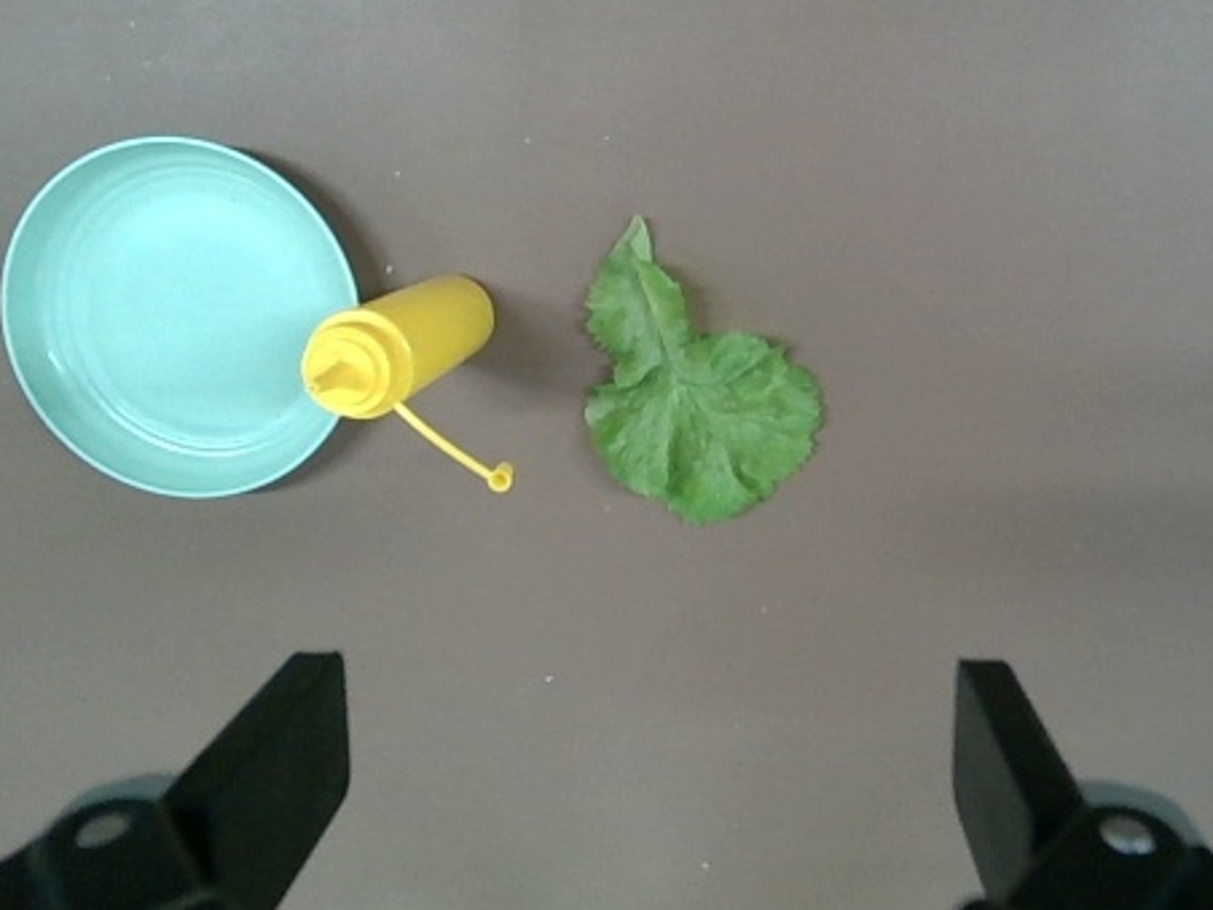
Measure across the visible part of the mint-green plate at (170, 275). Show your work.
Actual span ≈ 19.6 cm
Opposite edges: (144, 488), (204, 144)
Span in the image = sqrt((204 - 144)^2 + (488 - 144)^2) = 349 px
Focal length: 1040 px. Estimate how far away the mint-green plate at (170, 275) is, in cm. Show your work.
Distance from the camera = focal length * actual span / span in the image = 1040 * 19.6 / 349 = 58.4 cm
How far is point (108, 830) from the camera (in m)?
0.103
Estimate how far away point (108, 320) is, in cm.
58.0
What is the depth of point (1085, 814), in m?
0.114
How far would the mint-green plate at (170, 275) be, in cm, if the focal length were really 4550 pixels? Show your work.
Distance from the camera = focal length * actual span / span in the image = 4550 * 19.6 / 349 = 255.5 cm
